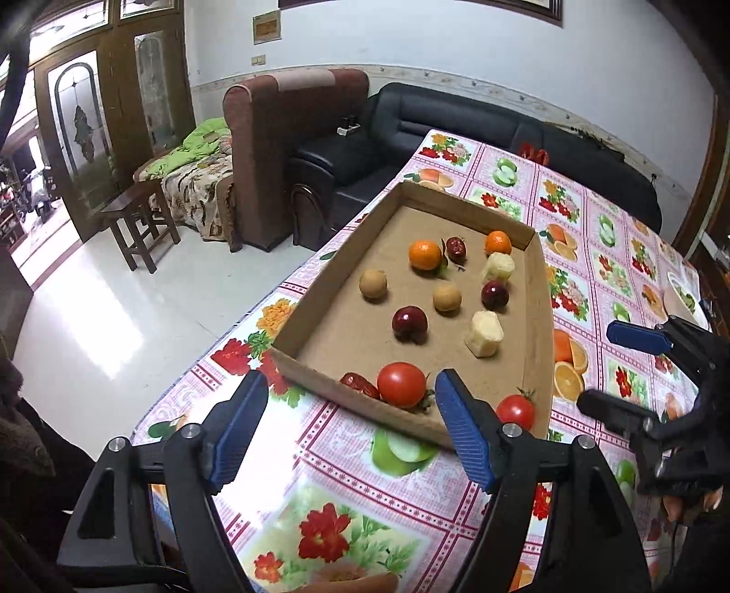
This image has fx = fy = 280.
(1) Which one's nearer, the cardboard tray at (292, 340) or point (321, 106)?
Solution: the cardboard tray at (292, 340)
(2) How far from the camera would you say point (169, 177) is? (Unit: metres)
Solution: 1.492 m
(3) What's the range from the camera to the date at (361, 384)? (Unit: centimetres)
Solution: 18.6 cm
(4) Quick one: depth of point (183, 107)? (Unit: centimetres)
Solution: 208.4 cm
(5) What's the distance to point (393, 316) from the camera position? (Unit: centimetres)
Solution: 23.0 cm
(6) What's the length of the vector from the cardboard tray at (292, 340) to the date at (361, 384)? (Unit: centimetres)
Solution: 6.3 cm
